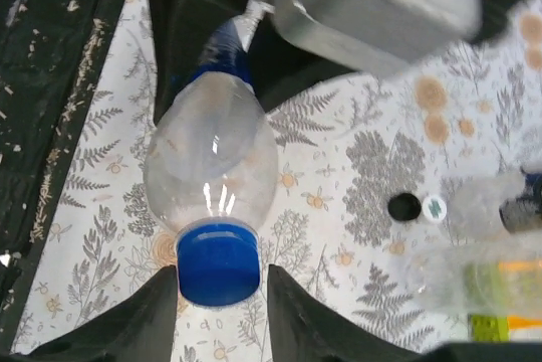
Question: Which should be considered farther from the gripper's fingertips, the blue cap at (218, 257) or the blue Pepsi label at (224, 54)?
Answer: blue Pepsi label

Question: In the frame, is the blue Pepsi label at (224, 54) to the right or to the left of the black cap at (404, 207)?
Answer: left

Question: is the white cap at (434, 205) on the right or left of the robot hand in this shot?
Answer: right

